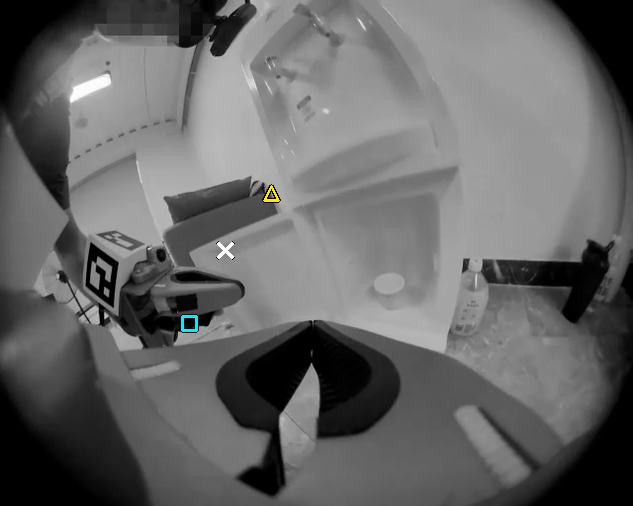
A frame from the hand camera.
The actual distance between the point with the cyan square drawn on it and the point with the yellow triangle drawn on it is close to 0.979m.
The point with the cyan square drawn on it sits 0.154m from the camera.
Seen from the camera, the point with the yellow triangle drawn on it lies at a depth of 0.995m.
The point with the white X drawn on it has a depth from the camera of 0.347m.
